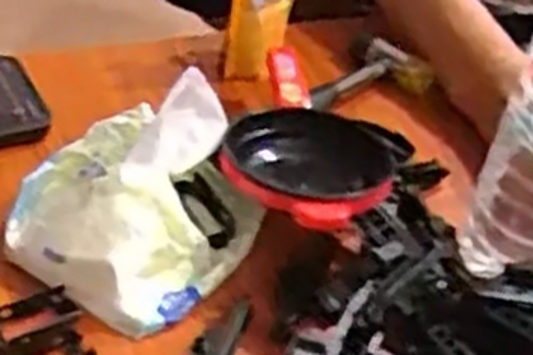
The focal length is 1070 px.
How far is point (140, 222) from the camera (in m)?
0.527
